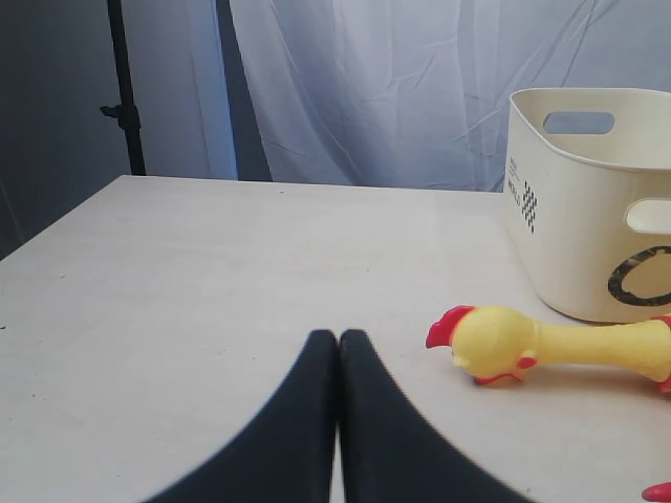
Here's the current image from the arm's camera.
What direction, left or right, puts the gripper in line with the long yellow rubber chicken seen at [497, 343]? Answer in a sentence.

Compared with the jaws, the long yellow rubber chicken seen at [497, 343] is off to the right.

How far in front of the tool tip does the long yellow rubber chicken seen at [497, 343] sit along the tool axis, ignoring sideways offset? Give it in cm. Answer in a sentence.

The along-axis distance from the fingertips to the long yellow rubber chicken seen at [497, 343] works out to 20.0 centimetres.

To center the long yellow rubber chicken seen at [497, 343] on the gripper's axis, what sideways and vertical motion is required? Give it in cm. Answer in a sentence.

The alignment correction needed for the long yellow rubber chicken seen at [497, 343] in the end effector's frame is 10.8 centimetres to the right and 12.4 centimetres down.

